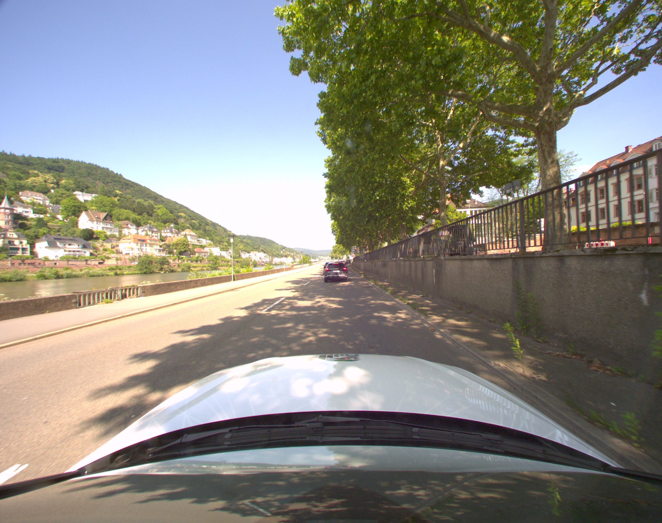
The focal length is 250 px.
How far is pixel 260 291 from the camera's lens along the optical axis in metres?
14.4

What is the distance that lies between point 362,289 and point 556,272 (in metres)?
10.3

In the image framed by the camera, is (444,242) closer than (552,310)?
No

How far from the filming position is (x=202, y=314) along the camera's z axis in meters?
7.76

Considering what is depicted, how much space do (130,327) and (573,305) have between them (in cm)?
936

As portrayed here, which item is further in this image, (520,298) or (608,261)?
(520,298)

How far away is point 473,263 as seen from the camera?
6.07 m

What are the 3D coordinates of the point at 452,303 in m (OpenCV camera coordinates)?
(3.42, 1.25, 7.22)

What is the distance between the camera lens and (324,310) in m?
7.80

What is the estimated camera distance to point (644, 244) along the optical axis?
259cm

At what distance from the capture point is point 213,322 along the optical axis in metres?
6.64

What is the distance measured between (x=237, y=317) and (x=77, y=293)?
7580mm

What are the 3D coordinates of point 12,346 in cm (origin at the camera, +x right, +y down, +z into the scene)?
(-683, 181, 524)

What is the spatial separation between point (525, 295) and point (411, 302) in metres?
3.58

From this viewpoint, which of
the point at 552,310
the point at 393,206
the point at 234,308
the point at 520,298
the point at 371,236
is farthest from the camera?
the point at 371,236

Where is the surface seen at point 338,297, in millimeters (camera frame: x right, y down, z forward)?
(124, 1591, 10769)

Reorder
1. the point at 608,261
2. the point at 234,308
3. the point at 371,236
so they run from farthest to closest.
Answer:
the point at 371,236 > the point at 234,308 > the point at 608,261

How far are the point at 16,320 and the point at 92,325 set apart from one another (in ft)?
8.82

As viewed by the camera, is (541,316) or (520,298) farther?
(520,298)

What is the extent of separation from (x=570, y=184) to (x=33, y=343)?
10631 millimetres

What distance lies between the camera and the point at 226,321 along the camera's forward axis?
265 inches

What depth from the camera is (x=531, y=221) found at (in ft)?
14.3

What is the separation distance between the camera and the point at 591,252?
10.4 feet
